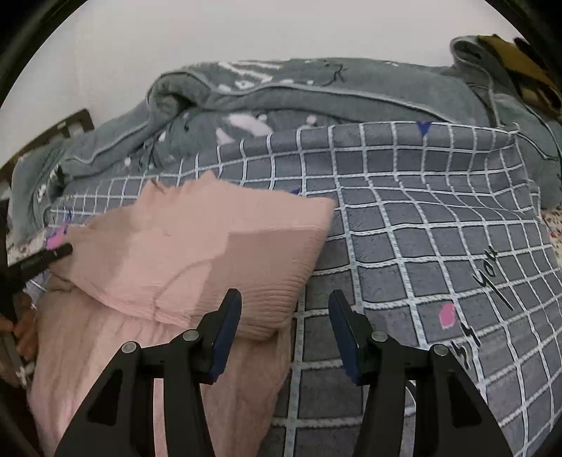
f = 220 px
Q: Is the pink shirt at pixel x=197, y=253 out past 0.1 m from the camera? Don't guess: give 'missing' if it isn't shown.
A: Yep.
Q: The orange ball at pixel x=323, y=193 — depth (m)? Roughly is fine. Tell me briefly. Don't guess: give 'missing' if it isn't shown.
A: missing
